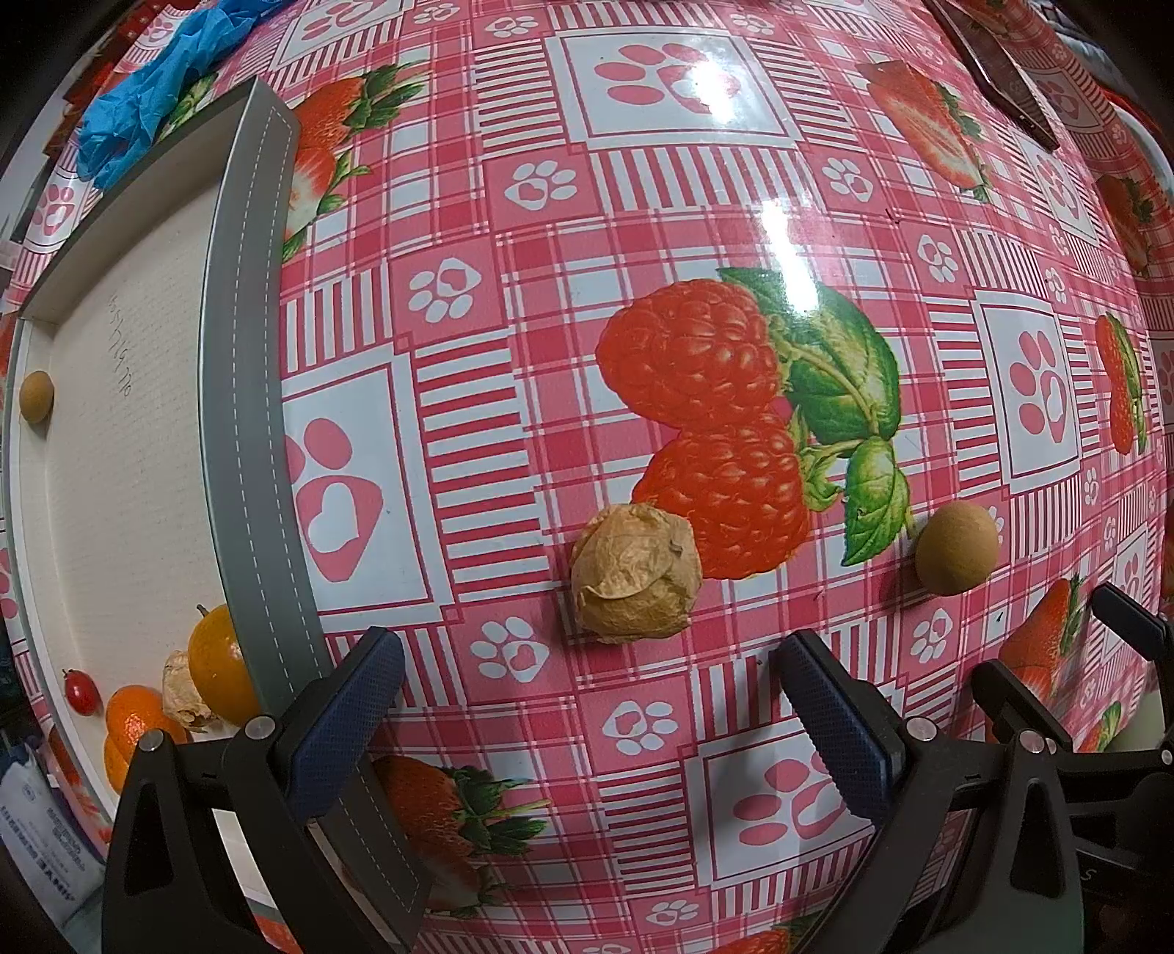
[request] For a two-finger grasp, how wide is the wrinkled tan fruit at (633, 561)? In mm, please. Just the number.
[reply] 27
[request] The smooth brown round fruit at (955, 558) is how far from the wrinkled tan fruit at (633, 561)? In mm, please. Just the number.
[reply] 89
